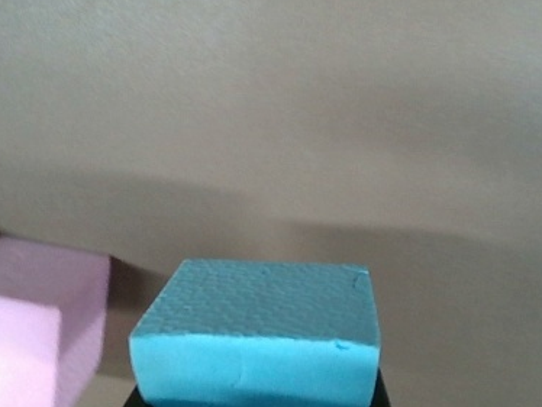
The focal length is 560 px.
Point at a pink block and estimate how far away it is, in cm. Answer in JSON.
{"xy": [2, 316], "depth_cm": 21.7}
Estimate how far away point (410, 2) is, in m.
0.24
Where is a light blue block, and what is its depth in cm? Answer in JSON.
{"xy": [254, 355], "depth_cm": 12.4}
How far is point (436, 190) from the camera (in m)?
0.26
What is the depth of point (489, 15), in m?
0.24
